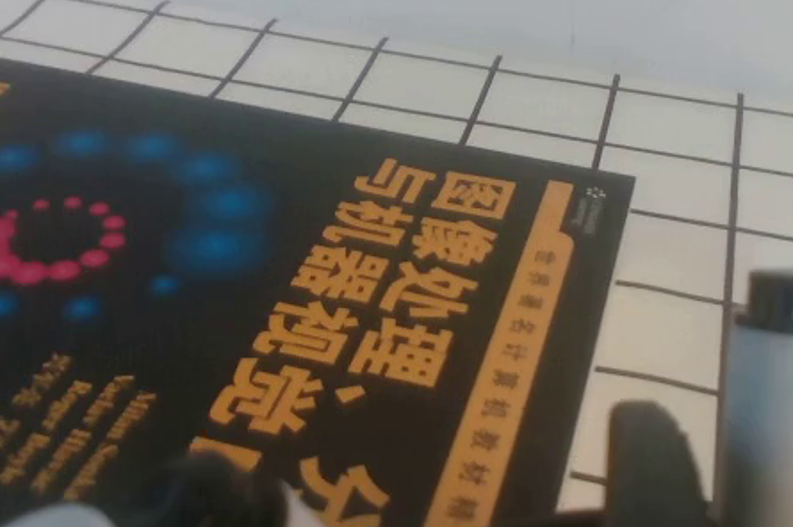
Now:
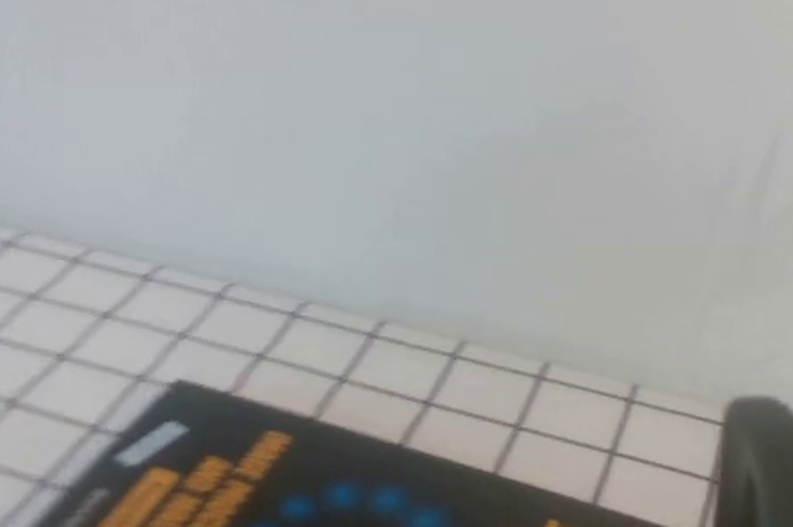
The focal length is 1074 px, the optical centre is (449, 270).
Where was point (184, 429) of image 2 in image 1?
out of view
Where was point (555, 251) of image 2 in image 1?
out of view
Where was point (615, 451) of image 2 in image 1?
[476, 123]
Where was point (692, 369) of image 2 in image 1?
[571, 27]
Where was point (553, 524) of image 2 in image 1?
[390, 163]
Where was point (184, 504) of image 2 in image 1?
out of view
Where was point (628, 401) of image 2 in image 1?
[490, 75]
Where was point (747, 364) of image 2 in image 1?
[641, 10]
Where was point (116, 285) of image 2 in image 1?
out of view
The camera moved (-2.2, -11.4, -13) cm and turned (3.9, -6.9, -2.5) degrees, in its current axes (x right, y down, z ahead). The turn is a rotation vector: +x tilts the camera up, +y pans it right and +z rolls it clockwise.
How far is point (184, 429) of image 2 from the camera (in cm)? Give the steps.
In image 1: out of view, so can't triangulate
Estimated depth: about 49.0 cm
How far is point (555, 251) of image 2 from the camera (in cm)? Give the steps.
In image 1: out of view, so can't triangulate
Estimated depth: about 54.0 cm
